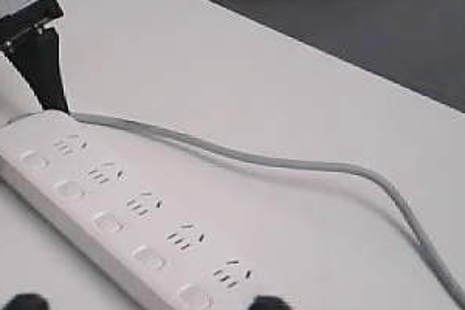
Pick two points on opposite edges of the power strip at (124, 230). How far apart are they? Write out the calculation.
Real size ≈ 6.9 cm
Endpoints: (95, 262), (162, 190)
Size in pixels = √((162 − 95)² + (262 − 190)²) = 98 px
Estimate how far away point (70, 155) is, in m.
0.551
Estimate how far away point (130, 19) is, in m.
0.765
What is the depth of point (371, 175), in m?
0.578
